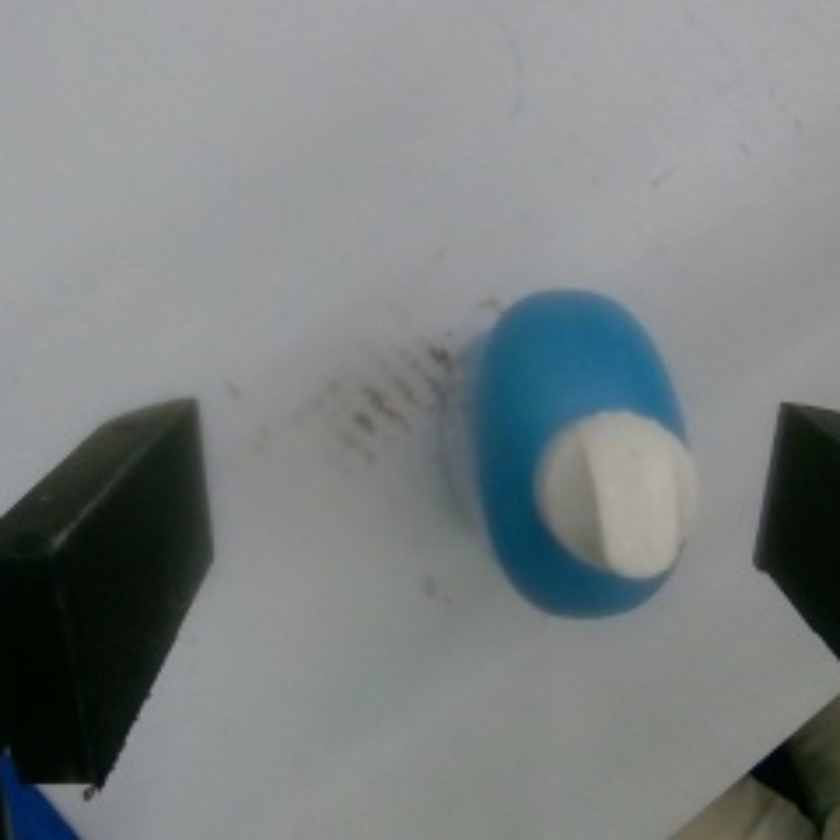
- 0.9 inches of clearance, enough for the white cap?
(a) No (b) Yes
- a
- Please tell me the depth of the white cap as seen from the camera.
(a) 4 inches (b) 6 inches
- b
